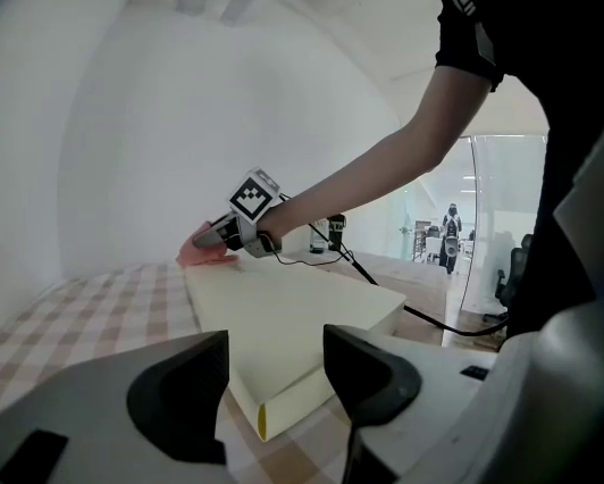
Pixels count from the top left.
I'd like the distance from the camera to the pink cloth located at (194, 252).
31.5 cm.
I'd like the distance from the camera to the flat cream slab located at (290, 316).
15.7 cm.
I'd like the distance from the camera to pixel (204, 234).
30.5 cm.
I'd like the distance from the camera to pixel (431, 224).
285.5 cm.
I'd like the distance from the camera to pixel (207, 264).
32.5 cm.
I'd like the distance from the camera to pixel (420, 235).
283.4 cm.
